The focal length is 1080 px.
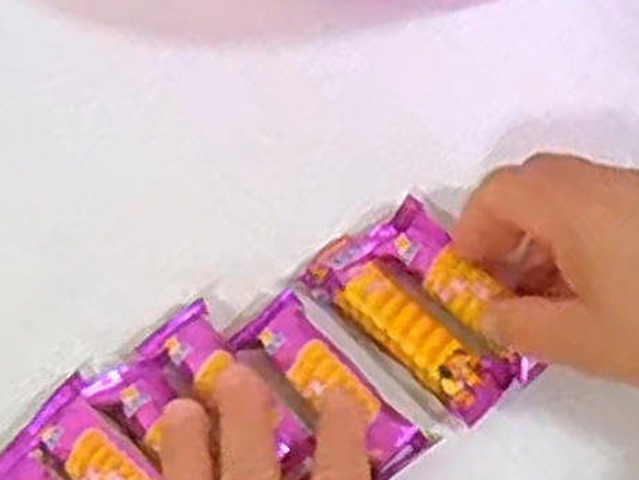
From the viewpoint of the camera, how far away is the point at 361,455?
369 millimetres

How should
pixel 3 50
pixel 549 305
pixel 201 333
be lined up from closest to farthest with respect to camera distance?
pixel 549 305 < pixel 201 333 < pixel 3 50

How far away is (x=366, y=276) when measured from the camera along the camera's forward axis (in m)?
0.420

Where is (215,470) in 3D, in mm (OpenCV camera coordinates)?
(-35, 79, 368)

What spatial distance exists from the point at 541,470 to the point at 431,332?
2.60 inches

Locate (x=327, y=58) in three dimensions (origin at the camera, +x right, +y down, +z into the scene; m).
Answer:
(0.004, -0.082, 0.504)

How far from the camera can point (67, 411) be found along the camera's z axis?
40.1 centimetres

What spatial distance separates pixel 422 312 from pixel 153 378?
0.104 metres

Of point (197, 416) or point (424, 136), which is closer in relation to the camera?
point (197, 416)

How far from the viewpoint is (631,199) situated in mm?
365

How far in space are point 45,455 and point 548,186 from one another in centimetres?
20.4

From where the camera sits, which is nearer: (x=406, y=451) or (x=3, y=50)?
(x=406, y=451)

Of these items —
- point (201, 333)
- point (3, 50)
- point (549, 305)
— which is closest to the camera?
point (549, 305)

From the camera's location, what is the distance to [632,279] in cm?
34.4

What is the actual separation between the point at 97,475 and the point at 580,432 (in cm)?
17.8

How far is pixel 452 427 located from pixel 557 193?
0.318 ft

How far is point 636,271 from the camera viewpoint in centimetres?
34.4

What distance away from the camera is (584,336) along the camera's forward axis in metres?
0.357

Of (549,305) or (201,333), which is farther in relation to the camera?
(201,333)

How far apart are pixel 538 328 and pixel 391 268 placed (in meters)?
0.071

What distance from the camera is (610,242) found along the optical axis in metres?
0.353

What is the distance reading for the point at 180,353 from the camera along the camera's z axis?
1.346 feet

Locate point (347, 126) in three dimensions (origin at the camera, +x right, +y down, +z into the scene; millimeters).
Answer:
(13, -51, 502)
